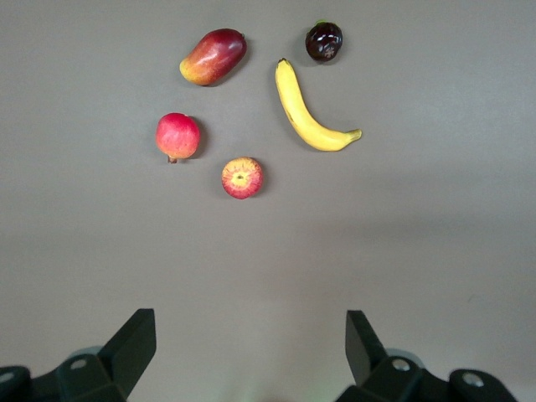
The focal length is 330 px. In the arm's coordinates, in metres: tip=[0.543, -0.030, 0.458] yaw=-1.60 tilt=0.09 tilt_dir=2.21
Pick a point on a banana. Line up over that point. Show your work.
Banana: at (322, 138)
Spot straight below the gripper: (282, 202)
Offset right in the picture ≈ 0.073 m
Offset up in the picture ≈ 0.116 m
Picture right, in the arm's axes = (cos(yaw), sin(yaw)) = (cos(-1.60), sin(-1.60)) = (-0.029, -1.000)
Picture up, in the arm's axes = (-sin(yaw), cos(yaw)) = (1.000, -0.029)
Move = offset right × picture right + offset up × picture up = 0.073 × (-0.029, -1.000) + 0.116 × (1.000, -0.029) = (0.114, -0.076) m
Goal = tip + move = (0.543, -0.030) + (0.114, -0.076) = (0.657, -0.106) m
Distance to move = √(0.114² + (-0.076)²) = 0.137 m
Lined up before moving (within 0.02 m)? 0.137 ≥ 0.02, so no
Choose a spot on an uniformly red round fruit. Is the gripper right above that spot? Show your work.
Uniformly red round fruit: at (177, 130)
Spot straight below the gripper: (282, 202)
Offset right in the picture ≈ -0.170 m
Offset up in the picture ≈ 0.134 m
Picture right, in the arm's axes = (cos(yaw), sin(yaw)) = (cos(-1.60), sin(-1.60)) = (-0.029, -1.000)
Picture up, in the arm's axes = (-sin(yaw), cos(yaw)) = (1.000, -0.029)
Move = offset right × picture right + offset up × picture up = -0.170 × (-0.029, -1.000) + 0.134 × (1.000, -0.029) = (0.139, 0.166) m
Goal = tip + move = (0.543, -0.030) + (0.139, 0.166) = (0.682, 0.136) m
Distance to move = √(0.139² + 0.166²) = 0.217 m
Lined up (within 0.02 m)? 0.217 ≥ 0.02, so no
